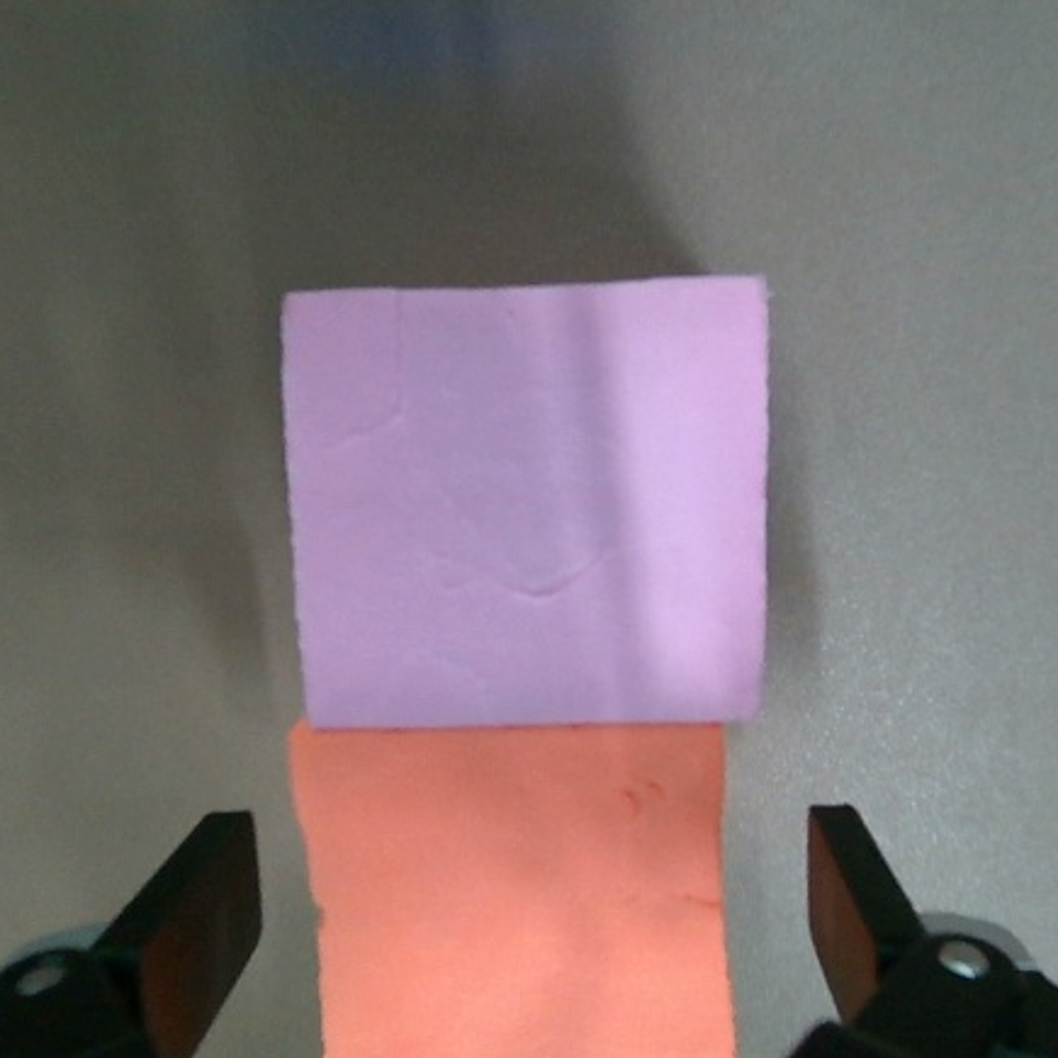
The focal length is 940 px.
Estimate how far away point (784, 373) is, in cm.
17.8
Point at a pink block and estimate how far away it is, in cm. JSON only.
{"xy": [526, 499], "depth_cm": 12.5}
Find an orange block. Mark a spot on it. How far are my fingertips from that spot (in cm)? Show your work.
Where the fingertips would meet: at (535, 820), depth: about 16.4 cm
Orange block: at (514, 888), depth: about 13.2 cm
Ahead = object depth - fingertip depth = 13.2 - 16.4 = -3.2 cm
Right of the fingertips: about -0.1 cm
Down from the fingertips: about -0.2 cm
Total distance = sqrt(ahead^2 + right^2 + down^2) = sqrt((-3.2)^2 + (-0.1)^2 + (-0.2)^2) = 3.2 cm
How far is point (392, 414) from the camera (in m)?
0.124
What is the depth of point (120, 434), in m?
0.184
